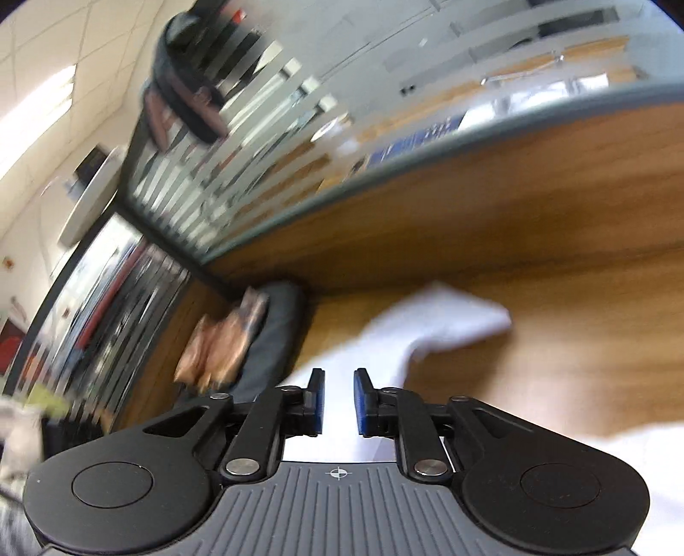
Input: Which lies at a shorter distance from the camera: the spot at pixel (336, 261) or the spot at pixel (532, 278)?
Output: The spot at pixel (532, 278)
Input: Assess if the spot at pixel (201, 275) is at a larger distance from the camera than the spot at pixel (572, 396). Yes or no?
Output: Yes
Input: What's the straight distance from the spot at pixel (201, 275) over to the spot at pixel (572, 396)? Round it.
Output: Roughly 22 in
Input: Depth estimate for the spot at pixel (462, 230), please. Round it.
Output: Roughly 10 in
Input: Camera-to-spot at pixel (304, 339) range? Round it.
Output: Roughly 16 in
Input: How far from the camera would you say the spot at pixel (598, 267) is? Round it.
Output: Roughly 8 in
Input: distance between the spot at pixel (462, 230) and the spot at pixel (532, 278)? Round it.
Output: Roughly 3 in
